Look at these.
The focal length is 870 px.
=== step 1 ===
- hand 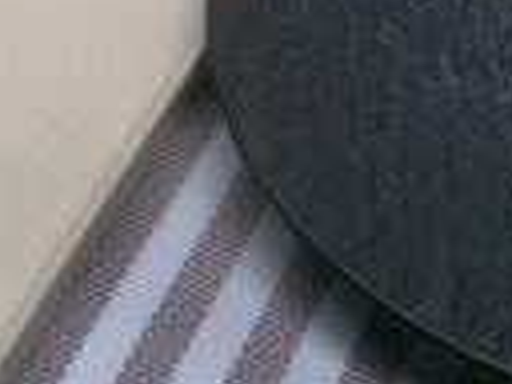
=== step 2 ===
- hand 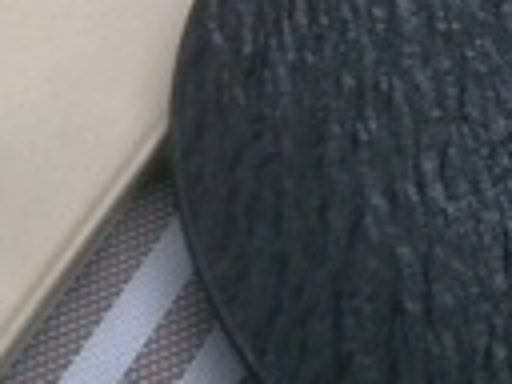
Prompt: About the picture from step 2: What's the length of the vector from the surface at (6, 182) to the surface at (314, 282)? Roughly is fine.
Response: 84 millimetres

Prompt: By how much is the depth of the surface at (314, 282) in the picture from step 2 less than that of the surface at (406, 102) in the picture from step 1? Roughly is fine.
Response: 29 millimetres

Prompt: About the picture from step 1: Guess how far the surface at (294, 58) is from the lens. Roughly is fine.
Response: 220 millimetres

